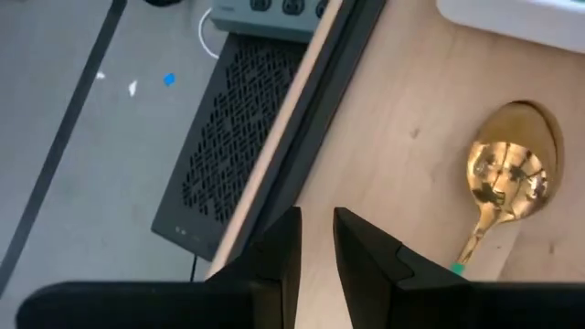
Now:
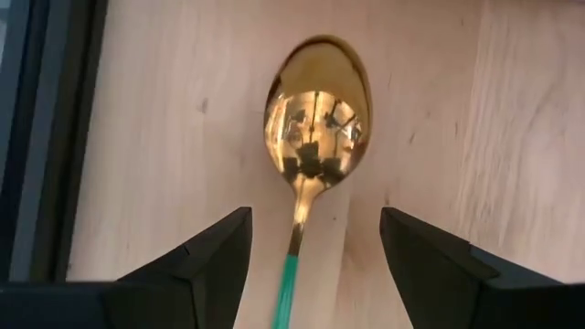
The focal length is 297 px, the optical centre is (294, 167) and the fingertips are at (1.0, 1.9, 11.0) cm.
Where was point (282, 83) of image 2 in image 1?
[482, 131]
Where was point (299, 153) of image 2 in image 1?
[483, 188]
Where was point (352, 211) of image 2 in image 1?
[515, 245]
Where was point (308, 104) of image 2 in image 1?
[498, 150]
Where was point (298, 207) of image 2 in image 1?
[476, 228]
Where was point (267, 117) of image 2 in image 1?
[467, 153]
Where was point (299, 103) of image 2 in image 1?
[492, 149]
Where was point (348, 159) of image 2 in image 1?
[527, 205]
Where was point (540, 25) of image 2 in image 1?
out of view
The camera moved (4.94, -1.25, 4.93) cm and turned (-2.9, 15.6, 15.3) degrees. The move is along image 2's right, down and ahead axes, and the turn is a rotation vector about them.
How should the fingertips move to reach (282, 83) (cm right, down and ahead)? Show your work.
Same point in image 1: (482, 131)
Lens distortion: small
Corrected for the turn = (482, 131) rotated by (2.9, -15.6, -15.3) degrees = (370, 87)
Shift in x = 370 - 282 = 88 px
Pixels from centre = 370 - 294 = 76 px
Depth = (focal length * move right - pixels from centre * move ahead) / shift = (297 * 4.94 - 76 * 4.93) / 88 = (1467.18 - 374.68) / 88 = 1092.5 / 88 = 12.4 cm
Right of the camera = (x - centre x) * depth / focal length = (282 - 294) * 12.4 / 297 = -0.5 cm
Down from the camera = (y - centre y) * depth / focal length = (83 - 167) * 12.4 / 297 = -3.5 cm
From the fingertips = (right, down, depth) - fingertips = (-0.5, -3.5, 12.4) - (1.0, 1.9, 11.0) = (-1.5, -5.4, 1.4) cm
If I closed now, would that point be between the fingertips? no
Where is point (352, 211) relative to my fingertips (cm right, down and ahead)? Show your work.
Same point in image 1: (515, 245)
Lens distortion: small
Corrected for the turn = (515, 245) rotated by (2.9, -15.6, -15.3) degrees = (416, 177)
Shift in x = 416 - 352 = 64 px
Pixels from centre = 416 - 294 = 122 px
Depth = (focal length * move right - pixels from centre * move ahead) / shift = (297 * 4.94 - 122 * 4.93) / 64 = (1467.18 - 601.46) / 64 = 865.72 / 64 = 13.5 cm
Right of the camera = (x - centre x) * depth / focal length = (352 - 294) * 13.5 / 297 = 2.6 cm
Down from the camera = (y - centre y) * depth / focal length = (211 - 167) * 13.5 / 297 = 2.0 cm
From the fingertips = (right, down, depth) - fingertips = (2.6, 2.0, 13.5) - (1.0, 1.9, 11.0) = (1.6, 0.1, 2.5) cm
If I closed now, would that point be between the fingertips? no
